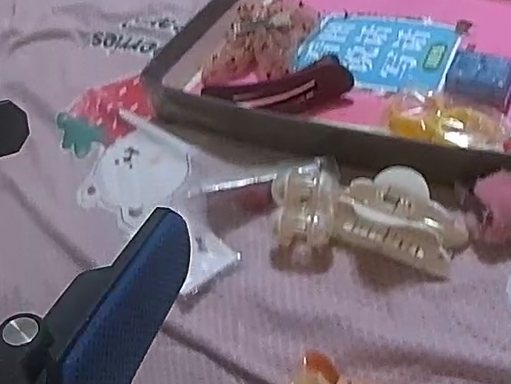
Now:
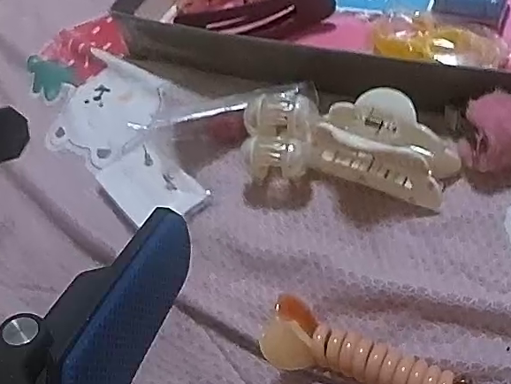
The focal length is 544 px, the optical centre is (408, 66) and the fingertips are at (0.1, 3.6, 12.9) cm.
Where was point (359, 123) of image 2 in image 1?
[377, 198]
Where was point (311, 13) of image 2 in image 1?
[331, 89]
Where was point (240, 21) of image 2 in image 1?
[264, 94]
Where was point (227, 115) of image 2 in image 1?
[255, 186]
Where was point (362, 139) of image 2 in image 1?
[379, 213]
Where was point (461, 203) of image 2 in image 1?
[468, 271]
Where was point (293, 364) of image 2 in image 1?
out of view
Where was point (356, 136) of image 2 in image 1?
[375, 211]
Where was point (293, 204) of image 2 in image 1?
[316, 269]
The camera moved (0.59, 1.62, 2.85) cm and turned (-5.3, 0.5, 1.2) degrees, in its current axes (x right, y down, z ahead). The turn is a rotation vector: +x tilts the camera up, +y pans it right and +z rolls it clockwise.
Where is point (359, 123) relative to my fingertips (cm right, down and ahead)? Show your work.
Match in image 1: (377, 198)
Lens distortion: too large to triangulate
Depth by eye ≈ 24.6 cm
Right of the camera = (x - centre x) × depth / focal length = (359 - 408) × 24.6 / 544 = -2.2 cm
Down from the camera = (y - centre y) × depth / focal length = (123 - 66) × 24.6 / 544 = 2.6 cm
Offset = (right, down, depth) - fingertips = (-2.2, 2.6, 24.6) - (0.1, 3.6, 12.9) = (-2.3, -1.0, 11.7) cm
Between the fingers? no
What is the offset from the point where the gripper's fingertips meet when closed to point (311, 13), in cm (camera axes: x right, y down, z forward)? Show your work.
Match in image 1: (331, 89)
Lens distortion: small
With the camera's turn undone = (331, 89) rotated by (5.3, -0.5, -1.2) degrees = (326, 40)
Shift in y = 40 - 13 = 27 px
Pixels from centre = 40 - 66 = -26 px
Depth = (focal length × move down - pixels from centre × move ahead) / shift = (544 × 1.62 - (-26) × 2.85) / 27 = (881.28 - (-74.1)) / 27 = 955.38 / 27 = 35.4 cm
Right of the camera = (x - centre x) × depth / focal length = (311 - 408) × 35.4 / 544 = -6.3 cm
Down from the camera = (y - centre y) × depth / focal length = (13 - 66) × 35.4 / 544 = -3.4 cm
Offset = (right, down, depth) - fingertips = (-6.3, -3.4, 35.4) - (0.1, 3.6, 12.9) = (-6.4, -7.0, 22.5) cm
Between the fingers? no
